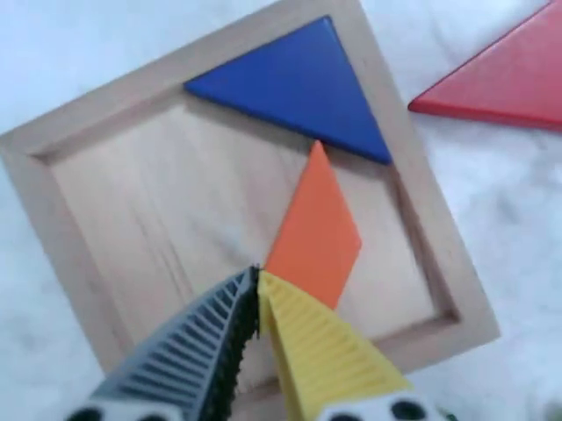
Q1. Depth reading at point (358, 222)?
A1. 128 mm.

Q2. I want to know how far point (266, 217) is from the camera.
A2. 130 mm.

Q3. How far does point (517, 261) lie from the point of view of this shot?
A3. 128 mm.

Q4. the depth at point (260, 360)?
A4. 133 mm.

Q5. what is distance between point (445, 216) and point (298, 289)
A5. 50 mm.

Q6. How far would I have to move to get from point (145, 167) to point (517, 261) in a straight line?
A6. 125 mm.

